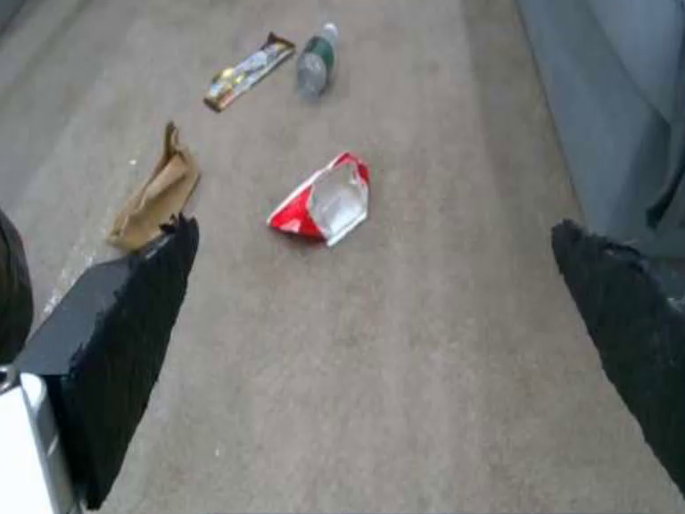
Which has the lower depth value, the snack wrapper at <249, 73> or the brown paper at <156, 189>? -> brown paper
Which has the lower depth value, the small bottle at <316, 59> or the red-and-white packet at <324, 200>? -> red-and-white packet
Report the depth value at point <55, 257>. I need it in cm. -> 63.9
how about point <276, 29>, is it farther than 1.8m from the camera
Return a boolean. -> False
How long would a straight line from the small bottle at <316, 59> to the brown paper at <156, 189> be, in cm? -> 32.9
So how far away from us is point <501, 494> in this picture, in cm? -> 43.1
